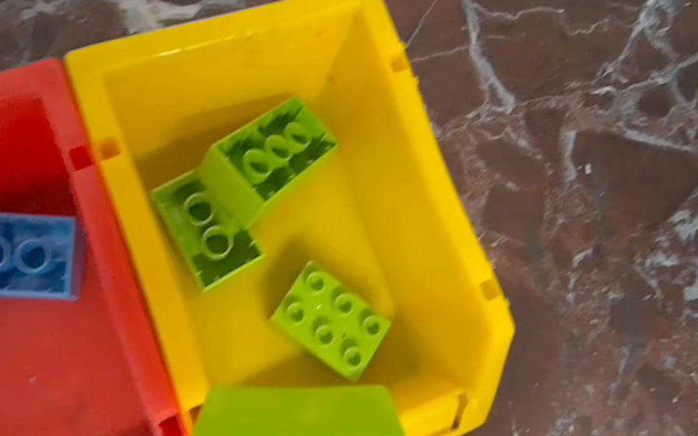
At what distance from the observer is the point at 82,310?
8.88 inches

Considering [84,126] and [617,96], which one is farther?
[617,96]

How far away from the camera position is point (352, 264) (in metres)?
0.27

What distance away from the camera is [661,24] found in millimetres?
355

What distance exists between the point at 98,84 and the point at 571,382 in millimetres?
265

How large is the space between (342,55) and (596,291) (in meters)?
0.19

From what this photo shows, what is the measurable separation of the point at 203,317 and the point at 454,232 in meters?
0.12

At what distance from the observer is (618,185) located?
0.32m

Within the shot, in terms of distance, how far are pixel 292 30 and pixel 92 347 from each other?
0.508 feet

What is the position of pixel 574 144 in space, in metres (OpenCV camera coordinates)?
(0.128, -0.038, 0.320)

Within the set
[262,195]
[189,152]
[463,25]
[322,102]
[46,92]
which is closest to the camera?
[46,92]

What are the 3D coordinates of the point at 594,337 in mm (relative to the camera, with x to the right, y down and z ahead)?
(133, 63, 298)

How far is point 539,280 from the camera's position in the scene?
0.30 metres

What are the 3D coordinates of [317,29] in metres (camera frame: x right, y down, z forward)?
(-0.014, -0.069, 0.212)

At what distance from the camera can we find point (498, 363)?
0.21 meters

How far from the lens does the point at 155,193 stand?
223mm

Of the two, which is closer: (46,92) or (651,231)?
(46,92)

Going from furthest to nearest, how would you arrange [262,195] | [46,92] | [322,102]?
[322,102] > [262,195] > [46,92]

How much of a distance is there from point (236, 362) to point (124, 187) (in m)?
0.10

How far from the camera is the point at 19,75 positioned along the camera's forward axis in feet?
0.56

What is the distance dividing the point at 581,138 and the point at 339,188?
15.1 cm

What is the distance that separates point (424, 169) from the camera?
0.675 feet
